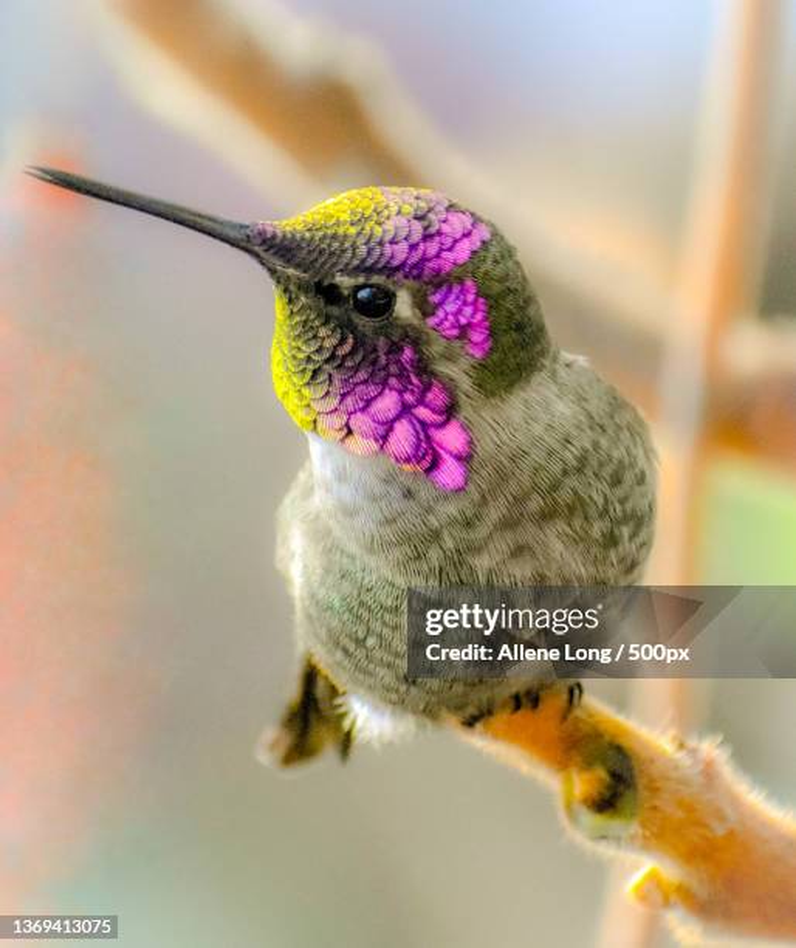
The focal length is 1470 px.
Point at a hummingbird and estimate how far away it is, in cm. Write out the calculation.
Pixel: (420, 446)
Endpoints: (373, 186), (476, 721)
Size in pixels = √((476 - 373)² + (721 - 186)²) = 545 px
Physical size ≈ 4.2 cm
Depth = focal length · physical size / size in pixels = 1470 · 4.2 / 545 = 11.3 cm
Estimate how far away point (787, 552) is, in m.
0.159
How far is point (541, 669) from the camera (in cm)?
12.5
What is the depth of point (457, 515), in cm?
11.4
